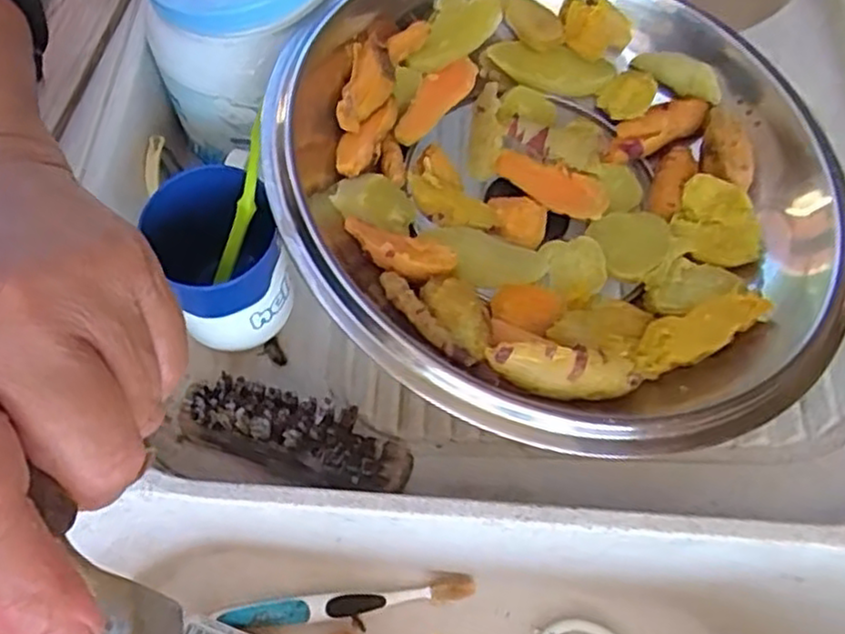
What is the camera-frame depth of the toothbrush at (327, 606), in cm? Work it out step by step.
Edge pixels: (218, 622), (474, 586)
Physical span across the line of sight ≈ 17.8 cm
Span in pixels = √((474 − 218)² + (622 − 586)²) = 259 px
Focal length ≈ 710 px
Depth = focal length × physical span ÷ span in pixels = 710 × 17.8 ÷ 259 = 48.8 cm
